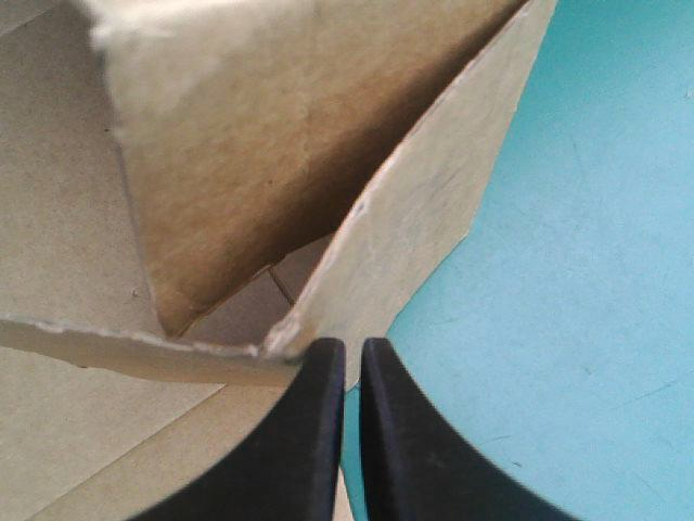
**Which of these two is further from the camera: point (101, 210), point (309, 465)?**
It's point (101, 210).

**Point (27, 383) — depth?**
Approximately 0.275 m.

**How far away does point (598, 169) sit from the point where this was shot?**
Depth: 0.291 m.

